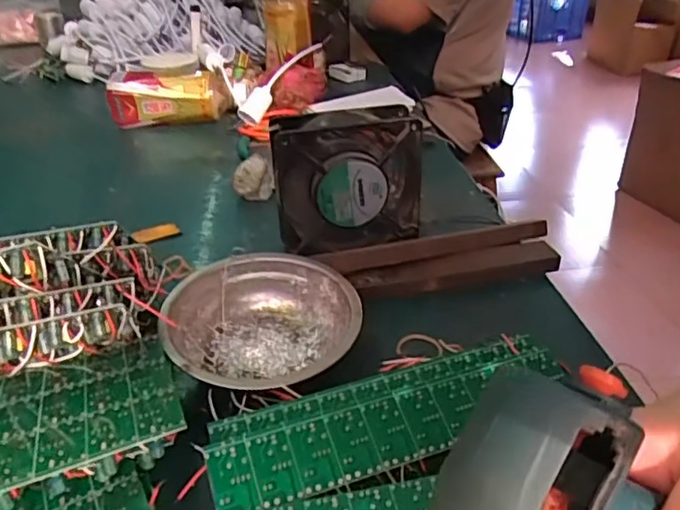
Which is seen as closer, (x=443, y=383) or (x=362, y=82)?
(x=443, y=383)

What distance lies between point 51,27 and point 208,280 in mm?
1066

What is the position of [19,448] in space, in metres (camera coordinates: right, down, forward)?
(-0.140, 0.085, 0.261)

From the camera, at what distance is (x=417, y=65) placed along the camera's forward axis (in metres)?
1.217

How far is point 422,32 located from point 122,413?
1.030 metres

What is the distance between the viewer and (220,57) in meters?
0.896

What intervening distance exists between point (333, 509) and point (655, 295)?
1.873 m

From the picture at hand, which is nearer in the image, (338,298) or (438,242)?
(338,298)

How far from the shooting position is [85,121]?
92.5 cm

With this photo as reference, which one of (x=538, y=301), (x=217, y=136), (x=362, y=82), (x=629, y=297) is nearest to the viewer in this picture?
(x=538, y=301)

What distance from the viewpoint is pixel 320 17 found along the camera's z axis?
101.5 centimetres

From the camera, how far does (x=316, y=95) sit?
0.810m

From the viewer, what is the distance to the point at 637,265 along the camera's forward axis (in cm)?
190.0

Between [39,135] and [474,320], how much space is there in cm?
74.1

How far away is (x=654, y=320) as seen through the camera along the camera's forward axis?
1.822m

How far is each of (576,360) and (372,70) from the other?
692mm

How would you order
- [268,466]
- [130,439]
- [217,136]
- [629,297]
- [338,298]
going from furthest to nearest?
1. [629,297]
2. [217,136]
3. [338,298]
4. [268,466]
5. [130,439]

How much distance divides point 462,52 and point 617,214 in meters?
1.148

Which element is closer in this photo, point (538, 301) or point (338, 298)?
point (338, 298)

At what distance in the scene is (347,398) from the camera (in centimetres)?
33.6

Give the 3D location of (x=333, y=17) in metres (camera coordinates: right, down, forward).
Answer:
(-0.011, -0.413, 1.024)

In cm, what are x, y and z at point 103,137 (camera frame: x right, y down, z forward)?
(-33.2, -16.5, 83.4)

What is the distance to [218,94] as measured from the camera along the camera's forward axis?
2.695 ft
